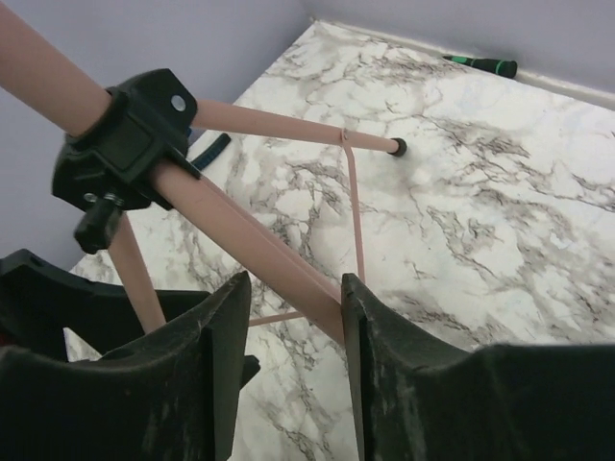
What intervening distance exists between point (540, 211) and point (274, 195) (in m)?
0.290

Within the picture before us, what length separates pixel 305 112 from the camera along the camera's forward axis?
52.3 cm

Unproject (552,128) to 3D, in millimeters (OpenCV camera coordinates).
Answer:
(224, -98, 346)

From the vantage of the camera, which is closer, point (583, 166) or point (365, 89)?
point (583, 166)

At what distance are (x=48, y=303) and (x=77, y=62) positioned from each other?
0.442m

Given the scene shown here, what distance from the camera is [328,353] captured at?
34.6 cm

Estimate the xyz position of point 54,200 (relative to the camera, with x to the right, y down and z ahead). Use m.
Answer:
(-0.403, -0.052, 0.586)

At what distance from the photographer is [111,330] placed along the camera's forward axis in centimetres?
23.3

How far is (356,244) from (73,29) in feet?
1.536

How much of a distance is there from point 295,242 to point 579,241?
0.264 m

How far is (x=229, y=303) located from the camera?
0.119 metres

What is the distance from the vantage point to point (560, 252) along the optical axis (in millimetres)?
295

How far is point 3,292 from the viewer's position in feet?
0.604

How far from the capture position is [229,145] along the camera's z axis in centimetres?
57.2

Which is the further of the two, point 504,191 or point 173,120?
point 504,191

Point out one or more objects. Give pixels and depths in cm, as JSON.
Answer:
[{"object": "black hub", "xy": [130, 144], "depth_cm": 14.9}, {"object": "screwdriver", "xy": [480, 64], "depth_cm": 41.6}]

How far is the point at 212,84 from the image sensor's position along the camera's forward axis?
62.8 cm
